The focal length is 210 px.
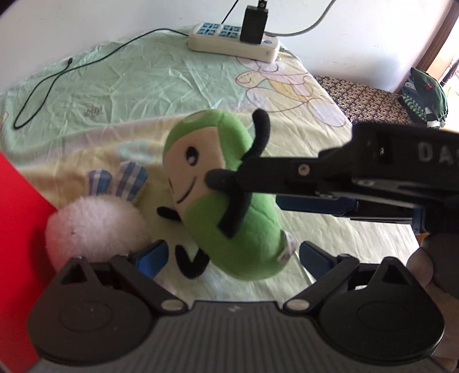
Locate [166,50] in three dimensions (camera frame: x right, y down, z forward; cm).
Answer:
(-13.7, -27.6, 33.3)

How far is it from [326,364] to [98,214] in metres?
0.147

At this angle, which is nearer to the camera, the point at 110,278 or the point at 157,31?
the point at 110,278

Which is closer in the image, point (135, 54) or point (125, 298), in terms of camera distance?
point (125, 298)

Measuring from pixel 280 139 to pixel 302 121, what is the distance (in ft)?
0.192

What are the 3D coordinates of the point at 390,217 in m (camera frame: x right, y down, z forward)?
(0.106, 0.017, 0.121)

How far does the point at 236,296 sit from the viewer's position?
0.177 meters

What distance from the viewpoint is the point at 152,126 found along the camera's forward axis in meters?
0.245

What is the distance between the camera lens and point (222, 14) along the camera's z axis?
37.2 centimetres

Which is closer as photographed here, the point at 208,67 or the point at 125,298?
the point at 125,298

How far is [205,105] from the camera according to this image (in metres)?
0.275

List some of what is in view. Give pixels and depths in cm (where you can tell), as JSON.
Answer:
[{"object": "red box", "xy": [17, 229]}, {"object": "white fluffy plush", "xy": [94, 226]}, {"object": "power strip", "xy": [232, 43], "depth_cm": 31.7}, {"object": "cartoon-print bedsheet", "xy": [143, 86], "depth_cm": 27.9}, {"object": "green plush toy", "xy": [229, 201]}]

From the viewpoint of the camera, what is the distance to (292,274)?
194mm

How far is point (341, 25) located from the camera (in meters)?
0.443

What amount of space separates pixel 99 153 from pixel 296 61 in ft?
1.310

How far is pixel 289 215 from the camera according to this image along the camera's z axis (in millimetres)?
222

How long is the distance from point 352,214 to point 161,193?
0.174m

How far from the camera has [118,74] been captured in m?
0.289
